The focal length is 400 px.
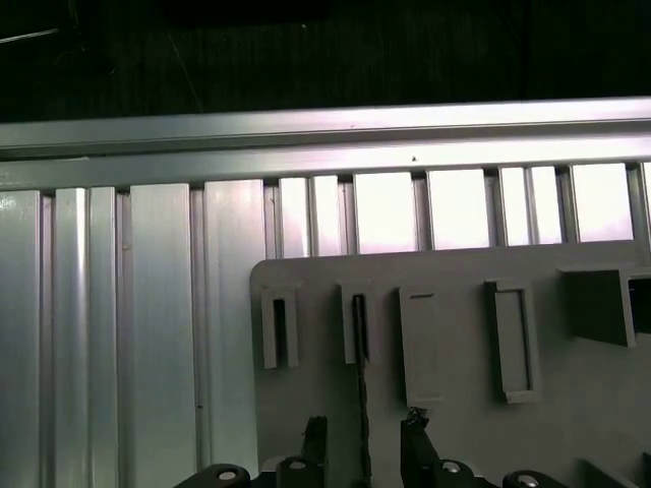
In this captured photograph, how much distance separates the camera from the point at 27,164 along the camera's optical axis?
0.208m

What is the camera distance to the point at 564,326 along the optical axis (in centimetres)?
20.6

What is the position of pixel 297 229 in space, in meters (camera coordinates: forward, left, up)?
(0.211, 0.015, 0.010)

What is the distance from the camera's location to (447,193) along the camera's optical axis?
0.704 ft

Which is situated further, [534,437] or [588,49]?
[588,49]

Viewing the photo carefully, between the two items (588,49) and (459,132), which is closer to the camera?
(459,132)

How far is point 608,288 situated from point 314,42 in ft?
3.313

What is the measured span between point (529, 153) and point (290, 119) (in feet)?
0.429

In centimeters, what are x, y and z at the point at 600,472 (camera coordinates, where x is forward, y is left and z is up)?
(18.7, -12.9, -10.6)

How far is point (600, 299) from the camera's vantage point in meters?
0.181

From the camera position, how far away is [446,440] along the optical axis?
20.1 centimetres

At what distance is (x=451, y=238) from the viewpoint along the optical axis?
213 millimetres

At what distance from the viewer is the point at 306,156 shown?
214mm

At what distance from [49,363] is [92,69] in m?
1.038

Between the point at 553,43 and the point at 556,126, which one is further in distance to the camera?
the point at 553,43

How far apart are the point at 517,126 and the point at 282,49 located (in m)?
0.930

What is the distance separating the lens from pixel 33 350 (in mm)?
202

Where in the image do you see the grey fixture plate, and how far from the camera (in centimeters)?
(458, 428), 20.1 centimeters
